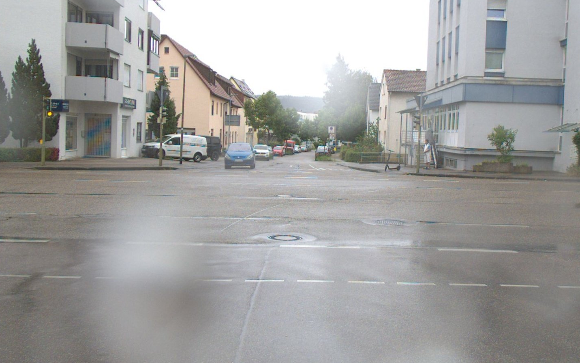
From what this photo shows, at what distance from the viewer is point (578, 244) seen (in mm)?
13115

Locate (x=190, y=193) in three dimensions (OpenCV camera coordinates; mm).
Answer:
(-3242, 357, 21528)

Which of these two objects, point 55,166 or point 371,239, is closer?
point 371,239

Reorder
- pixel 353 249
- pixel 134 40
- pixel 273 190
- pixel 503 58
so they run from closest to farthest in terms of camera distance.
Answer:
pixel 353 249, pixel 273 190, pixel 503 58, pixel 134 40

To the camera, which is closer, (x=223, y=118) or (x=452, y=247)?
(x=452, y=247)

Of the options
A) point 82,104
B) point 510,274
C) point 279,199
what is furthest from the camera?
point 82,104

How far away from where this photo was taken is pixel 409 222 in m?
15.5

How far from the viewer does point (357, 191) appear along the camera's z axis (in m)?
22.8

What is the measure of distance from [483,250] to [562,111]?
27.5m

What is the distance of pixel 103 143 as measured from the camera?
131 ft

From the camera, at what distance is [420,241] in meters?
13.0

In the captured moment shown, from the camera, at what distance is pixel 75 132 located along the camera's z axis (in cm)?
3937

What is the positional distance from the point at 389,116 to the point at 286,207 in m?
57.5

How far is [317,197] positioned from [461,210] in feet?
15.8

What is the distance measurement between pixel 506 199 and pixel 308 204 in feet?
22.4

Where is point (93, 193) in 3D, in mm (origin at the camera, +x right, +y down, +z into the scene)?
(-6302, 368, 21185)

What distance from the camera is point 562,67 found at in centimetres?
3645

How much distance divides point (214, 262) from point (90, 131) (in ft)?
103

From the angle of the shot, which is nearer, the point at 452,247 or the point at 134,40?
the point at 452,247

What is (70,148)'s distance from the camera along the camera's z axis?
39.8 metres

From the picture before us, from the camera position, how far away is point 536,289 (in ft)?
28.1

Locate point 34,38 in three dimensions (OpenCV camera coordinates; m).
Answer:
(-13.53, -7.20, 35.01)

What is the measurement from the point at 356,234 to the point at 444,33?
3354 cm
